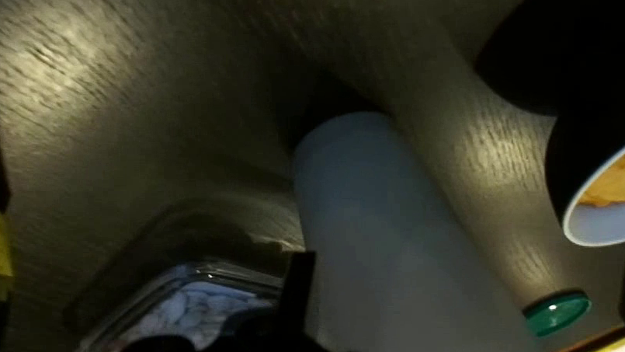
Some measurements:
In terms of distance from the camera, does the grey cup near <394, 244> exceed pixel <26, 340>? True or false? false
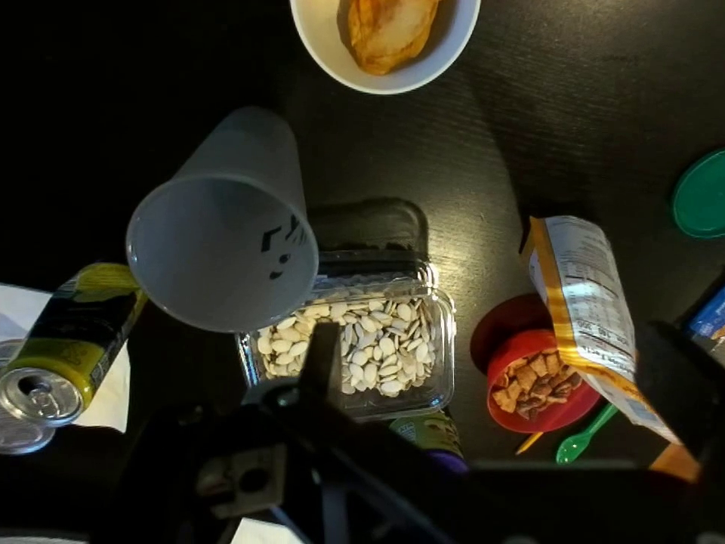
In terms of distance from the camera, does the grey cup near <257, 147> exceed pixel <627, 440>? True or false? false
